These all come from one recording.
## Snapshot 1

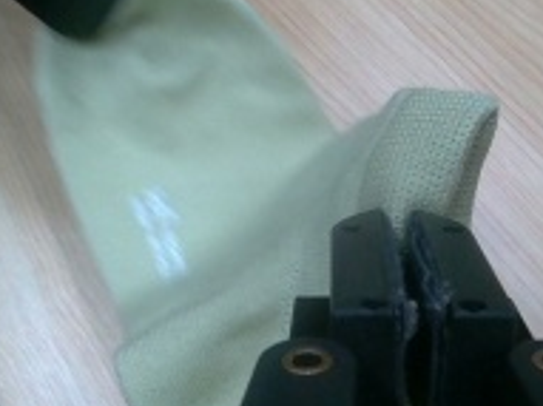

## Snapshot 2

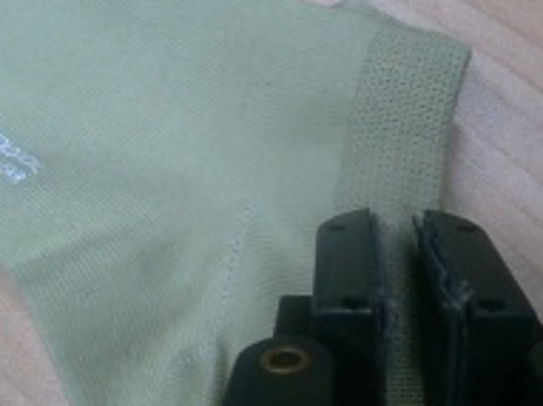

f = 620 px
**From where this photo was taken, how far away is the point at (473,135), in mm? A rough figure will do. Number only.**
122

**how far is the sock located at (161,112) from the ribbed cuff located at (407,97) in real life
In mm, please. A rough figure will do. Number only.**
47

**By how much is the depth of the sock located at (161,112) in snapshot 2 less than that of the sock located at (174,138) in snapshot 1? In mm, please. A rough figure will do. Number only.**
65

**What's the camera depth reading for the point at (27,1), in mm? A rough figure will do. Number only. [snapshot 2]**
139

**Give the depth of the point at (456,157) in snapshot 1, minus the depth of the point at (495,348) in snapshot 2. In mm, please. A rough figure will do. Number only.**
39

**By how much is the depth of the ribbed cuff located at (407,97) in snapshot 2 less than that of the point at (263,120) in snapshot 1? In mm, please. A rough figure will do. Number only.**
88

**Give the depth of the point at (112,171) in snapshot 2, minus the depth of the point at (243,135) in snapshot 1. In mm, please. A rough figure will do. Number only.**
-71

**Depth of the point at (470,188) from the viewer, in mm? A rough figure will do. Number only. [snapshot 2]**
118

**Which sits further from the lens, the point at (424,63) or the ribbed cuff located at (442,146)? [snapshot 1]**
point at (424,63)

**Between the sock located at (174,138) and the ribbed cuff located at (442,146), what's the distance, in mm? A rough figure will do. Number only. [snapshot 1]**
94

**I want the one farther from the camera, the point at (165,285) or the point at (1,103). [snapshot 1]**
point at (1,103)

